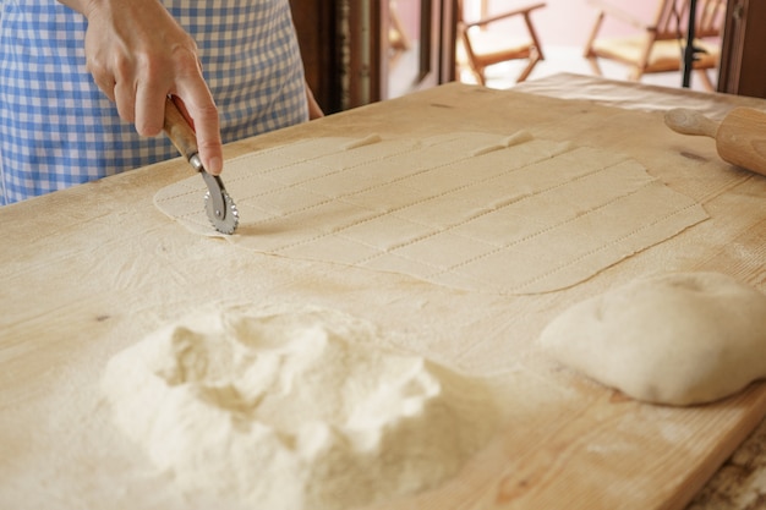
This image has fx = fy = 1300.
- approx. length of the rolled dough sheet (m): 0.59
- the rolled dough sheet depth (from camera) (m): 1.40
